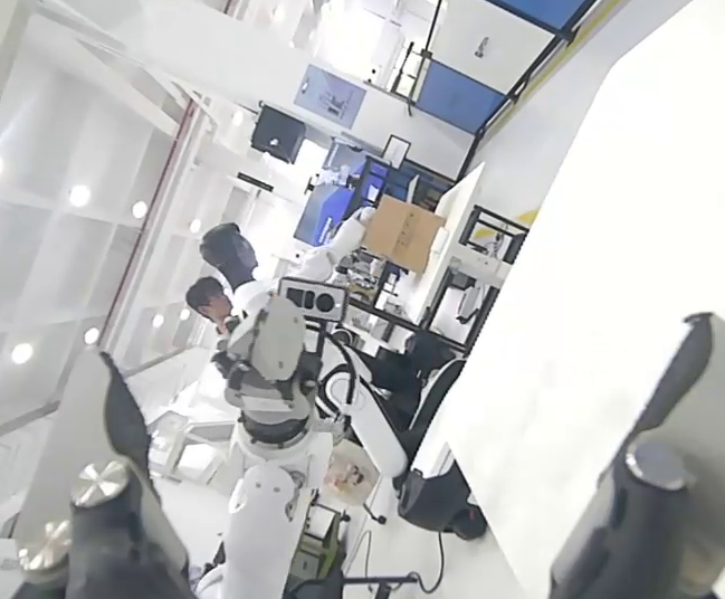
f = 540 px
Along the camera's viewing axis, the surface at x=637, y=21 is 2.35 meters out.
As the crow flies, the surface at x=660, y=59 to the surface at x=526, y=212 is 2.31 meters.
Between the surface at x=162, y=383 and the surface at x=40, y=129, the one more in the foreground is the surface at x=40, y=129.
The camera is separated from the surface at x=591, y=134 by 0.67 meters.
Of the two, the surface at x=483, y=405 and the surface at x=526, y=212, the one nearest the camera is the surface at x=483, y=405.
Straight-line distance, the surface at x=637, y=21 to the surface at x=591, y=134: 2.22 meters.
